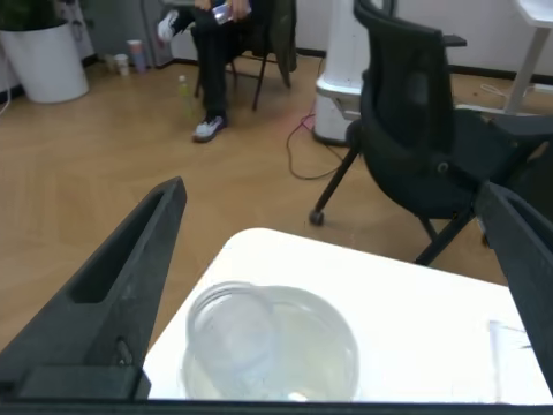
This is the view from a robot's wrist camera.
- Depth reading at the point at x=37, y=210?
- 1.53 m
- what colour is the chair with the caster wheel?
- The chair is black.
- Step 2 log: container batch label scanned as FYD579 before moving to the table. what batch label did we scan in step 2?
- FYD579
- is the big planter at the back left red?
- no, it's white
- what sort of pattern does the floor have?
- wood-grain parquet look
